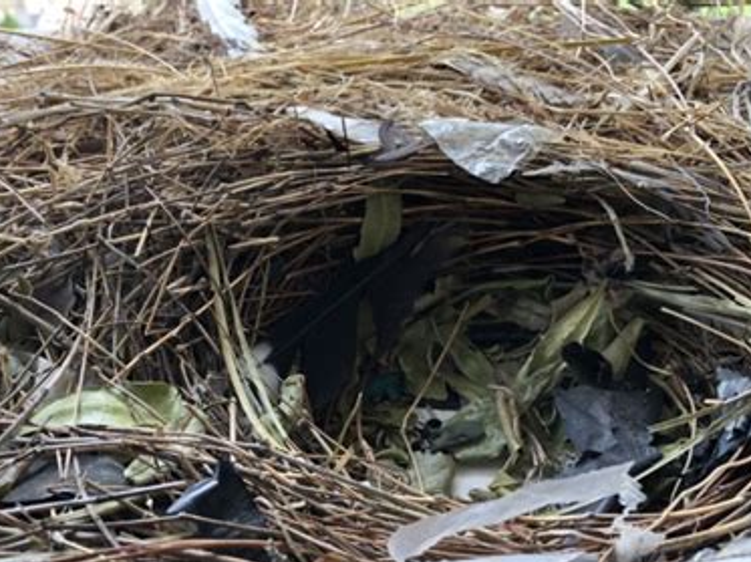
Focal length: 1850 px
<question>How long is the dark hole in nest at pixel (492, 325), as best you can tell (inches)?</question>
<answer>4.5 inches</answer>
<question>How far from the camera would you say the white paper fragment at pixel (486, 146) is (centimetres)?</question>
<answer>40.8 centimetres</answer>
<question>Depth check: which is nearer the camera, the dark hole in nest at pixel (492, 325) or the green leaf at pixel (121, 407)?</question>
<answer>The green leaf</answer>
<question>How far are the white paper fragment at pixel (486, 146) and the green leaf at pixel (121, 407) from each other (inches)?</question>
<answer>4.0 inches</answer>
